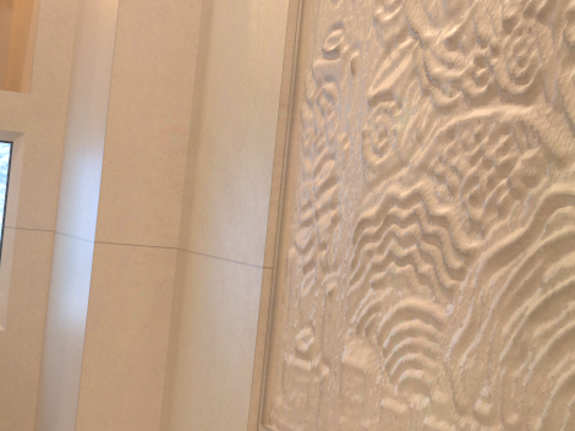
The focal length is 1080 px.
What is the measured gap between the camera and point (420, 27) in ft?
4.13

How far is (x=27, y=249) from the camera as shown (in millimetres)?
2231

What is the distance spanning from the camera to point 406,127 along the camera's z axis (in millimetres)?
1264

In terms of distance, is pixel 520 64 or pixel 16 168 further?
pixel 16 168

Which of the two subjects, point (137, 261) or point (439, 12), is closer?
point (439, 12)

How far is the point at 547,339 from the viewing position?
99 cm

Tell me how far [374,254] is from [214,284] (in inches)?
19.9

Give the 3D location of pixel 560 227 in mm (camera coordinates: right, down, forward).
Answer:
(250, 11, 981)

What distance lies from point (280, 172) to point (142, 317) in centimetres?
51

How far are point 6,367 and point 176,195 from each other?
0.57 m

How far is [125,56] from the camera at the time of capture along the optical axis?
6.27ft

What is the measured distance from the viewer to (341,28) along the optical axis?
1.47 m

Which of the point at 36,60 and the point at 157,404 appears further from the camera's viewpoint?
the point at 36,60

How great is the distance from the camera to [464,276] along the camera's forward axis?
1.13 m

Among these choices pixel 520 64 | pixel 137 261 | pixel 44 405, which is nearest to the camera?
pixel 520 64

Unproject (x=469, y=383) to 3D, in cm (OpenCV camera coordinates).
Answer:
(18, 17, 110)

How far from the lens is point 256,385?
5.16 feet

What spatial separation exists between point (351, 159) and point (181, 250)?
623mm

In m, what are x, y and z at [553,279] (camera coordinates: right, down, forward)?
(0.24, 0.06, 0.98)

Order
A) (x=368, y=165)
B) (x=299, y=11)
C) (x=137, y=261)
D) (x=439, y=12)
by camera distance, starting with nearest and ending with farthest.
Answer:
(x=439, y=12) < (x=368, y=165) < (x=299, y=11) < (x=137, y=261)

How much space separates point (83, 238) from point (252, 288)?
0.50 m

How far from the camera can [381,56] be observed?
52.9 inches

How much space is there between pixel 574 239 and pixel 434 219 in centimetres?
24
